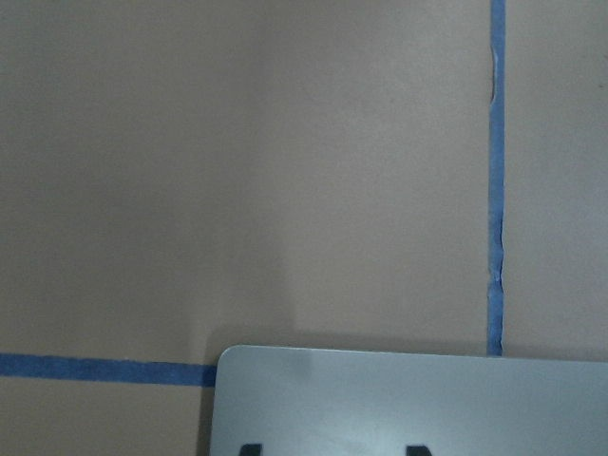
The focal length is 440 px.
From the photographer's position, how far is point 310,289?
22.4cm

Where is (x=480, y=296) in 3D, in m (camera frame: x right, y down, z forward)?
(0.096, 0.036, 0.243)

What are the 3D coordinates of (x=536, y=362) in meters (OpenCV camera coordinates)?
(0.124, 0.071, 0.237)

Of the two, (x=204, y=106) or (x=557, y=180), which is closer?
(x=204, y=106)

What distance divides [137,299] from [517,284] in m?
0.202

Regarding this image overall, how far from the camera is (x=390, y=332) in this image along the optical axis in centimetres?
23.0

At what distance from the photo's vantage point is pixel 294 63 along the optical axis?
23.6cm

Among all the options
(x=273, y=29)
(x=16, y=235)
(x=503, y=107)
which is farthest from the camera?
(x=503, y=107)

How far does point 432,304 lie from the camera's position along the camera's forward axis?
236 millimetres

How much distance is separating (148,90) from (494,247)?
0.202 meters

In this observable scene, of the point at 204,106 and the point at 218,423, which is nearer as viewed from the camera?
the point at 218,423

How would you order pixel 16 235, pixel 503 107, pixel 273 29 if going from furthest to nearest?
1. pixel 503 107
2. pixel 273 29
3. pixel 16 235

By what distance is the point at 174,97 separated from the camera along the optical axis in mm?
221

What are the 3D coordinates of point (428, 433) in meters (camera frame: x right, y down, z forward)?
(0.062, 0.101, 0.220)

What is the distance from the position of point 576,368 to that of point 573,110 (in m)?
0.152

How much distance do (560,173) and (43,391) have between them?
296 millimetres

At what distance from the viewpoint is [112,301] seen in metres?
0.204

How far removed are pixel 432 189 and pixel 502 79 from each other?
0.084 metres

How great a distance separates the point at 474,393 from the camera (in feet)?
0.745

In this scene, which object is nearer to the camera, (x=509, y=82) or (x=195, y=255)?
(x=195, y=255)

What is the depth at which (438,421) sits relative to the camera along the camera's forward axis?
22.1 cm

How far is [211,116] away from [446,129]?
0.426 feet

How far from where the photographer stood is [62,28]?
0.213 meters
